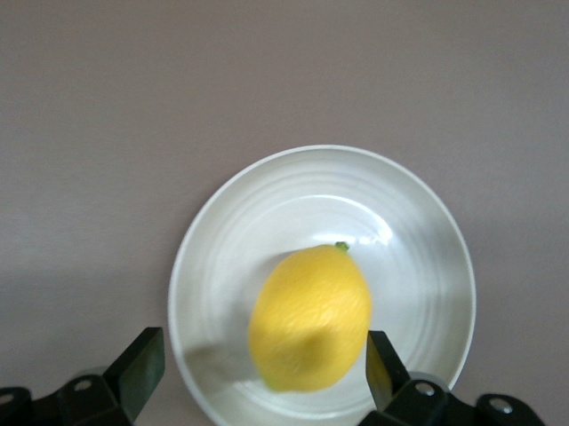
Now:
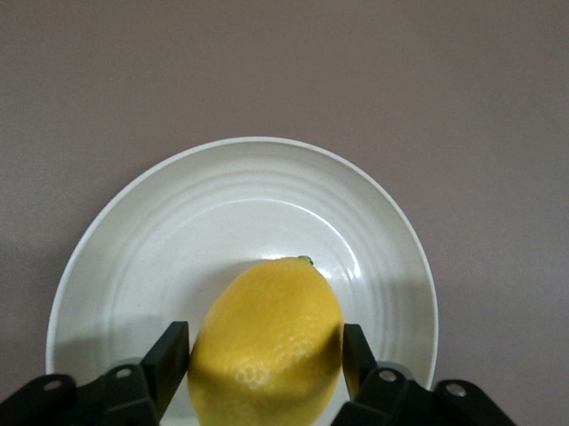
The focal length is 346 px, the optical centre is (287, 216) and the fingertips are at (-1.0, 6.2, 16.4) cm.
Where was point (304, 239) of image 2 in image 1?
[343, 221]
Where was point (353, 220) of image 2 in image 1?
[381, 196]
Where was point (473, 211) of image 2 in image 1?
[493, 161]
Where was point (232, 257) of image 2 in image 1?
[288, 249]
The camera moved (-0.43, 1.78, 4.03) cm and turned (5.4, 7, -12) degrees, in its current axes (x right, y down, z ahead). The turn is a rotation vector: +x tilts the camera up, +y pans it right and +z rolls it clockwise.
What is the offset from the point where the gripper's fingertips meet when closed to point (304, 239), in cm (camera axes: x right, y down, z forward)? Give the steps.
Same point in image 1: (343, 221)
Lens distortion: small
With the camera's turn undone = (343, 221) rotated by (-5.4, -7, 12) degrees = (295, 260)
Disparity in y = 260 − 239 = 21 px
Pixels from centre = 260 − 216 = 44 px
Depth = (focal length × move down − pixels from centre × move ahead) / disparity = (346 × 1.78 − 44 × 4.03) / 21 = (615.88 − 177.32) / 21 = 438.56 / 21 = 20.9 cm
Right of the camera = (x − centre x) × depth / focal length = (304 − 287) × 20.9 / 346 = 1.0 cm
Down from the camera = (y − centre y) × depth / focal length = (239 − 216) × 20.9 / 346 = 1.4 cm
From the fingertips = (right, down, depth) − fingertips = (1.0, 1.4, 20.9) − (-1.0, 6.2, 16.4) = (2.0, -4.8, 4.5) cm
If I closed now, would that point be between the fingertips? no
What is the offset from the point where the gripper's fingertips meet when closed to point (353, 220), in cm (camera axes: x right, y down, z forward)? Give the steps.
Same point in image 1: (381, 196)
Lens distortion: small
With the camera's turn undone = (381, 196) rotated by (-5.4, -7, 12) degrees = (336, 244)
Disparity in y = 244 − 220 = 24 px
Pixels from centre = 244 − 216 = 28 px
Depth = (focal length × move down − pixels from centre × move ahead) / disparity = (346 × 1.78 − 28 × 4.03) / 24 = (615.88 − 112.84) / 24 = 503.04 / 24 = 21.0 cm
Right of the camera = (x − centre x) × depth / focal length = (353 − 287) × 21.0 / 346 = 4.0 cm
Down from the camera = (y − centre y) × depth / focal length = (220 − 216) × 21.0 / 346 = 0.2 cm
From the fingertips = (right, down, depth) − fingertips = (4.0, 0.2, 21.0) − (-1.0, 6.2, 16.4) = (5.0, -6.0, 4.6) cm
If I closed now, would that point be between the fingertips? no
